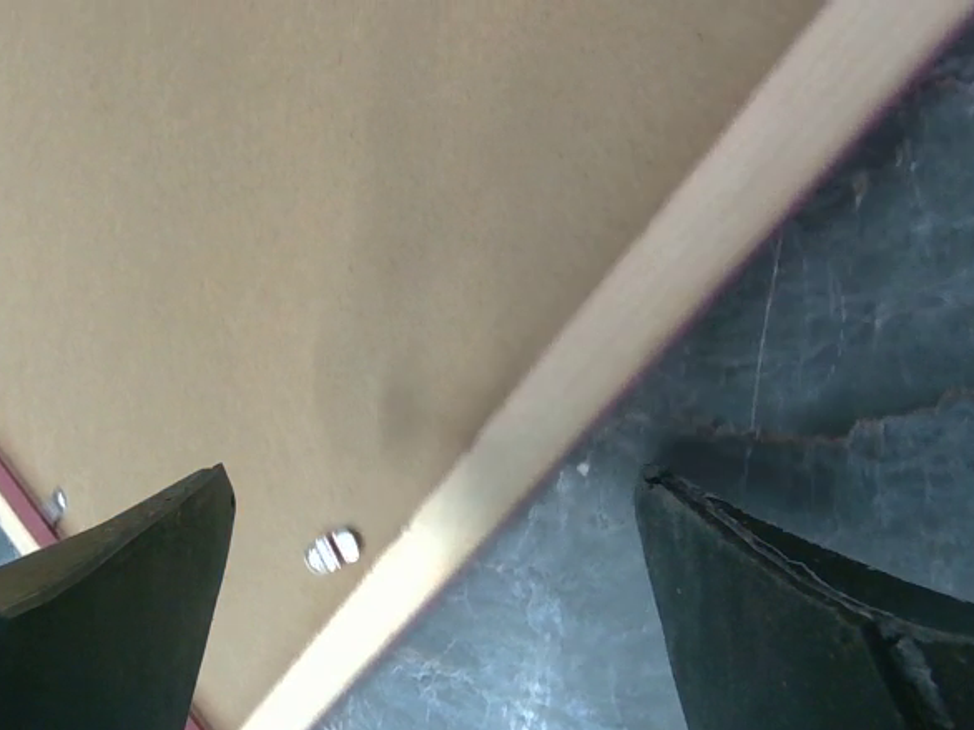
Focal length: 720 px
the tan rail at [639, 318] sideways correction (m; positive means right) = 0.042
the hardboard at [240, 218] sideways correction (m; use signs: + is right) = -0.054
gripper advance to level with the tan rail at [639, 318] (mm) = 23
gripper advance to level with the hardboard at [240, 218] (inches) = 3.2
